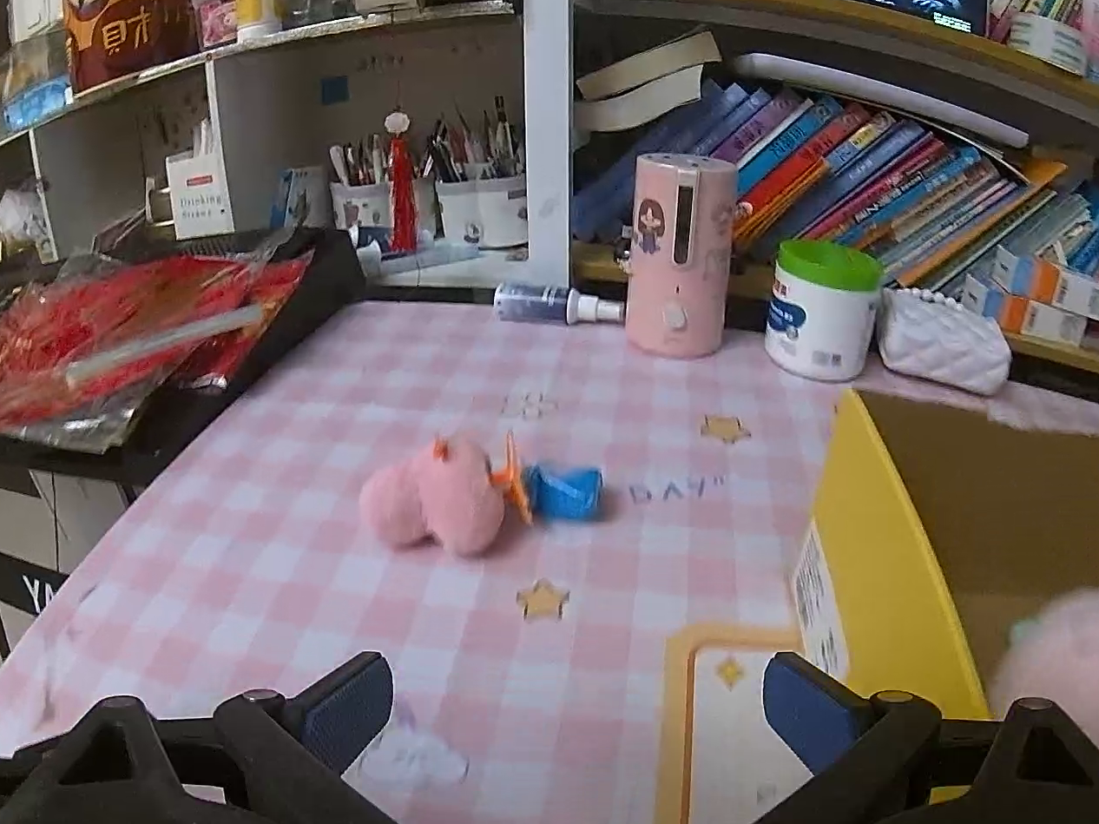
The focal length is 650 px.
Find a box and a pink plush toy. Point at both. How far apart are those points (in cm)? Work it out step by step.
Box: at (947, 519), depth ≈ 28.3 cm
Pink plush toy: at (441, 496), depth ≈ 32.2 cm
Difference in the image plane ≈ 25.1 cm
Depth difference = 32.2 - 28.3 = 3.9 cm
Total distance = √(difference in the image plane² + depth difference²) = √(25.1² + 3.9²) = 25.4 cm
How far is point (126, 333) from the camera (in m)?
0.470
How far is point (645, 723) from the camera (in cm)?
26.4
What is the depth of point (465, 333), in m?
0.559
